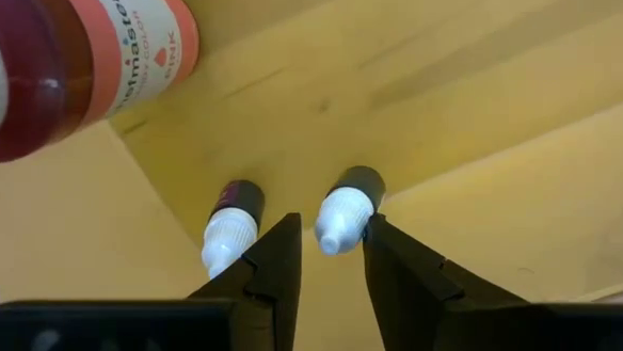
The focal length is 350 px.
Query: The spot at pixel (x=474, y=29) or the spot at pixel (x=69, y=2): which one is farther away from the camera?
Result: The spot at pixel (x=474, y=29)
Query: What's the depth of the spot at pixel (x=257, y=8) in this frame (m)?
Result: 0.116 m
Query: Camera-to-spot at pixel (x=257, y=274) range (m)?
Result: 0.067 m
